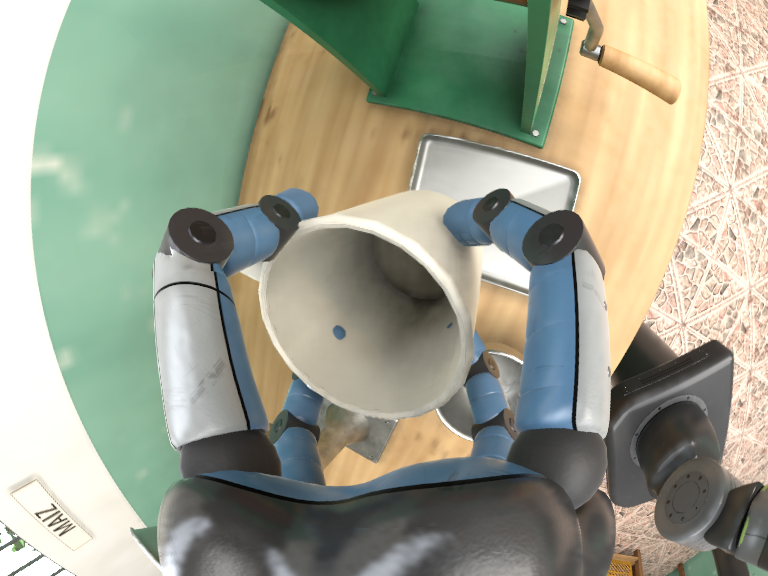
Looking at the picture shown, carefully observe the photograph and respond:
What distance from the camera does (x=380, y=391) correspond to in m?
0.132

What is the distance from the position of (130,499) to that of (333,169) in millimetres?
861

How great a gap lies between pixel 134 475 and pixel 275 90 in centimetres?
85.2

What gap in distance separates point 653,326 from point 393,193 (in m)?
1.297

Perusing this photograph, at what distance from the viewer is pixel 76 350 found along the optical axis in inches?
11.28

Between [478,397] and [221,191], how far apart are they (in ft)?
1.700

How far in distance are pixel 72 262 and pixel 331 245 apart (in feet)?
1.328

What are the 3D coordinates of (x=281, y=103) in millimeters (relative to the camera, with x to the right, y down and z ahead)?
(-171, -307, 425)

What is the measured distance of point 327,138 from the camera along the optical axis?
408 mm

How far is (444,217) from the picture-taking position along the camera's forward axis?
4.57 inches

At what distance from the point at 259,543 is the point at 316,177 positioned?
457 mm

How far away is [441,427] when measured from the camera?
17.38 inches

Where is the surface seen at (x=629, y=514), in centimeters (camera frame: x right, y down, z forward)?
(153.8, 141.9, 108.4)

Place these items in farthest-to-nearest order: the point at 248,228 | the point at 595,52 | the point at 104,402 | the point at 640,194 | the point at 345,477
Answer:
the point at 345,477
the point at 104,402
the point at 640,194
the point at 595,52
the point at 248,228

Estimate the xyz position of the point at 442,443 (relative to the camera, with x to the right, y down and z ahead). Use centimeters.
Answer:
(9.5, 25.3, 44.8)

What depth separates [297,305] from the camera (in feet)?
0.449

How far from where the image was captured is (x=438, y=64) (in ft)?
1.019

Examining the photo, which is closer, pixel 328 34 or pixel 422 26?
pixel 328 34

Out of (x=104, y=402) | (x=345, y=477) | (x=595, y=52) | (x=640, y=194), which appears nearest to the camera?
(x=595, y=52)

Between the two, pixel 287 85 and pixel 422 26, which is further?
pixel 287 85

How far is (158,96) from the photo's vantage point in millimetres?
277

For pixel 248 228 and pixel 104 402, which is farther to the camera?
pixel 104 402

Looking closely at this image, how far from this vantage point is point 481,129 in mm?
324
